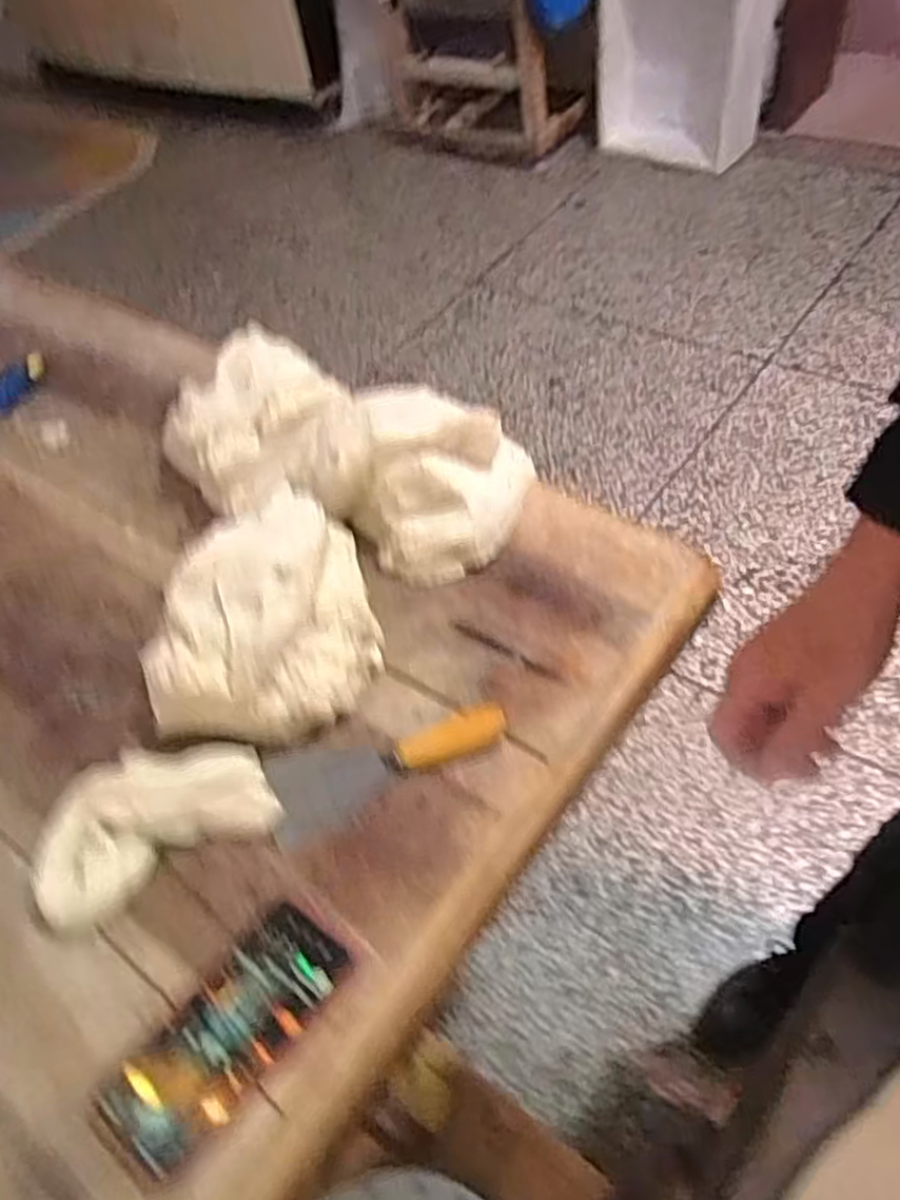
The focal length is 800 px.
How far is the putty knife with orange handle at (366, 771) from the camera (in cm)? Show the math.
Edge pixels: (266, 783), (507, 725)
True size across the line of sight ≈ 18.2 cm
Apparent size = √((507 − 266)² + (783 − 725)²) = 248 px
Distance from the camera = focal length × true size / apparent size = 800 × 18.2 / 248 = 58.7 cm
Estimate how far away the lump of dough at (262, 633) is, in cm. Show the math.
Edge pixels: (282, 488), (282, 745)
True size across the line of sight ≈ 19.9 cm
Apparent size = 745 − 488 = 257 px
Distance from the camera = focal length × true size / apparent size = 800 × 19.9 / 257 = 61.9 cm
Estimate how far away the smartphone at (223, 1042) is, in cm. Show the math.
Edge pixels: (327, 929), (121, 1156)
True size across the line of sight ≈ 18.8 cm
Apparent size = √((327 − 121)² + (1156 − 929)²) = 307 px
Distance from the camera = focal length × true size / apparent size = 800 × 18.8 / 307 = 49.0 cm
